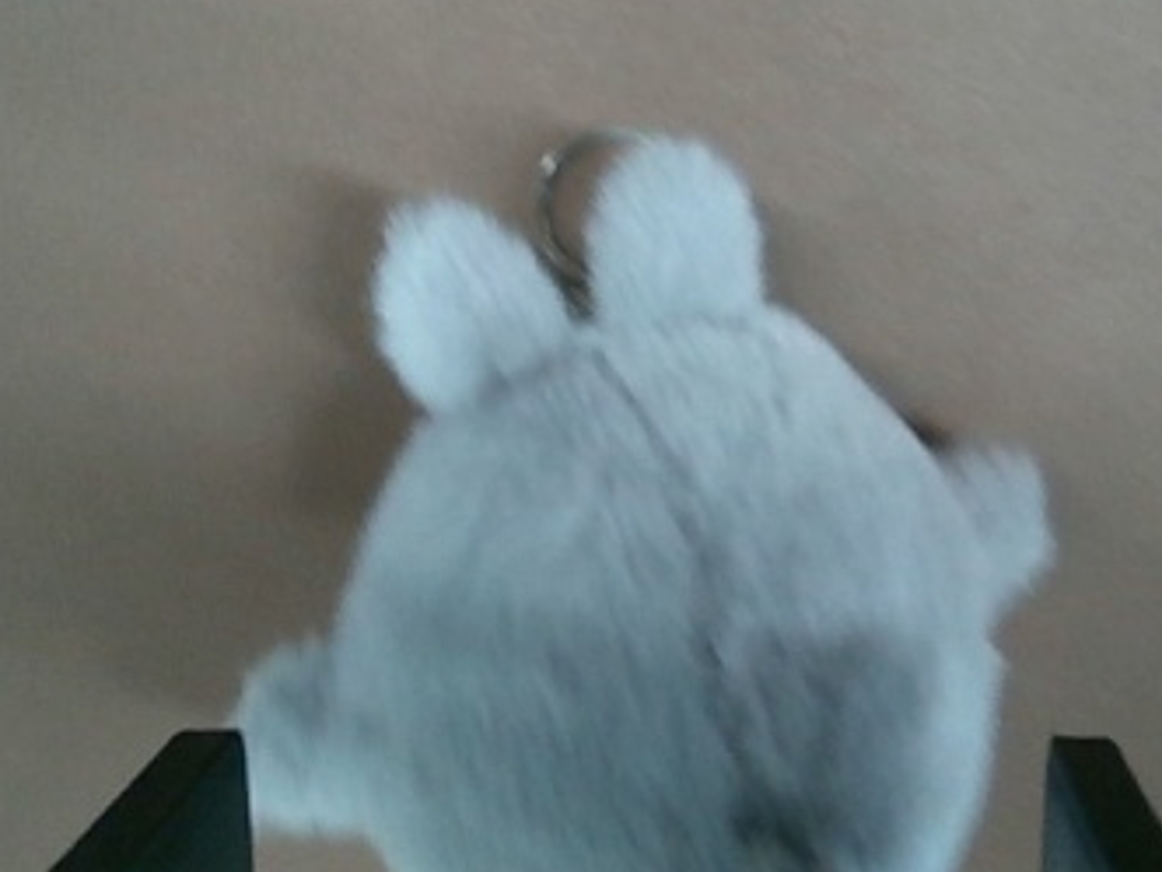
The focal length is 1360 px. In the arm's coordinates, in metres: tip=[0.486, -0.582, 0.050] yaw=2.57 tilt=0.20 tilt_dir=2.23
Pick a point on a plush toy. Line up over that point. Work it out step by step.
Plush toy: pixel (645, 691)
Spot straight below the gripper: (647, 815)
Offset right in the picture: about 0.000 m
Offset up in the picture: about 0.018 m
Picture right, in the arm's axes = (cos(yaw), sin(yaw)) = (cos(2.57), sin(2.57)) = (-0.841, 0.541)
Picture up, in the arm's axes = (-sin(yaw), cos(yaw)) = (-0.541, -0.841)
Move = offset right * picture right + offset up * picture up = 0.000 * (-0.841, 0.541) + 0.018 * (-0.541, -0.841) = (-0.010, -0.015) m
Goal = tip + move = (0.486, -0.582) + (-0.010, -0.015) = (0.476, -0.597) m
Distance to move = sqrt((-0.010)^2 + (-0.015)^2) = 0.018 m
Lined up before moving (within 0.02 m)? 0.018 < 0.02, so yes
